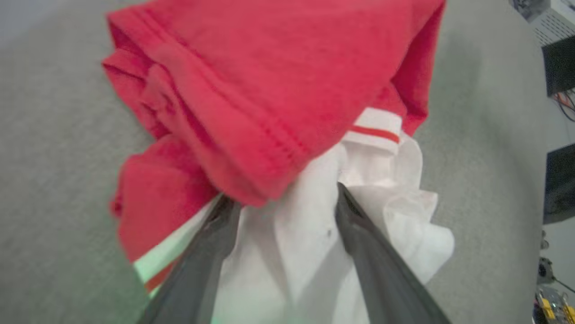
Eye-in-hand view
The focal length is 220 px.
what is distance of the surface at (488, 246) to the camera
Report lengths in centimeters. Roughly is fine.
~18 cm.
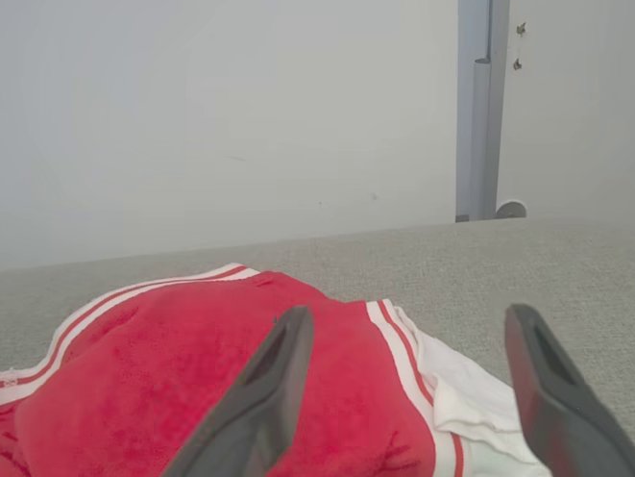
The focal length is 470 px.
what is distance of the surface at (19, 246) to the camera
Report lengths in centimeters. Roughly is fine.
~60 cm.
